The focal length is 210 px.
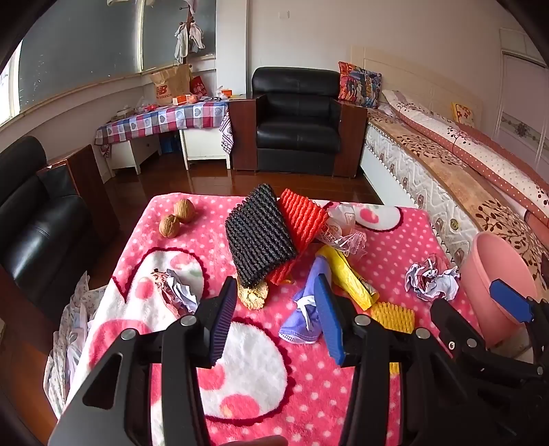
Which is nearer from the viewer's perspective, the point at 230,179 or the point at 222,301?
the point at 222,301

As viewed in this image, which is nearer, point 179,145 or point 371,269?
point 371,269

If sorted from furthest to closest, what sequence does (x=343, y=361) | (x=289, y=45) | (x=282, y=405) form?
(x=289, y=45) > (x=282, y=405) > (x=343, y=361)

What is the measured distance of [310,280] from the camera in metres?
0.213

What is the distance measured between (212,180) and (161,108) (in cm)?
77.4

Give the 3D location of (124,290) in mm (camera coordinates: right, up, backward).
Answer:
(-196, -84, -214)

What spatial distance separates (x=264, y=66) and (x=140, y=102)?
1.228 meters

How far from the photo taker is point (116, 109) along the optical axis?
139.2 cm

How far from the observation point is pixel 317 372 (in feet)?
0.538

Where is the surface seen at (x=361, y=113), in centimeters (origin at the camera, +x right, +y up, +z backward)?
(56.0, 73.7, -115.3)

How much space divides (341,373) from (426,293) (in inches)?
5.89

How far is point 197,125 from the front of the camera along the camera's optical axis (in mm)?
1306

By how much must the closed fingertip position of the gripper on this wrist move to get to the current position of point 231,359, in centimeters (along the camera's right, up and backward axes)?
(-4.2, -9.4, -4.2)

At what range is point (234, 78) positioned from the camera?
1.557 m

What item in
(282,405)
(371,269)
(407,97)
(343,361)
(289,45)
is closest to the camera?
(343,361)

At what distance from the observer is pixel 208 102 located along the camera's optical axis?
3.993 feet

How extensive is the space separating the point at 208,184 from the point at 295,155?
0.638 m

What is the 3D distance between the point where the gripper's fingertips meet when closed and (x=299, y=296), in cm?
9.8

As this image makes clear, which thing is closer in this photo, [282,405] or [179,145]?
[282,405]

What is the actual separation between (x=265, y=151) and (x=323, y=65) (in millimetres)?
1082

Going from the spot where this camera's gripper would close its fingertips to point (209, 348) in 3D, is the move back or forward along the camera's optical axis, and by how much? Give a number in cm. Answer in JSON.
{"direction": "back", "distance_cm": 6.5}

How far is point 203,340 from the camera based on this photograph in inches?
2.69

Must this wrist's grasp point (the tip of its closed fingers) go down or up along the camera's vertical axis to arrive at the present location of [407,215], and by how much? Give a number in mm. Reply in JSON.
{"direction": "up", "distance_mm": 55}

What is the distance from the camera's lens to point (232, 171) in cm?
155.7

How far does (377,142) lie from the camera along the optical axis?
1.112 meters

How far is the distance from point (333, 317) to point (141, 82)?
8.830 ft

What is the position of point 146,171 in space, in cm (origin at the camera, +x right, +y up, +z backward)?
(-116.5, 49.3, -161.3)
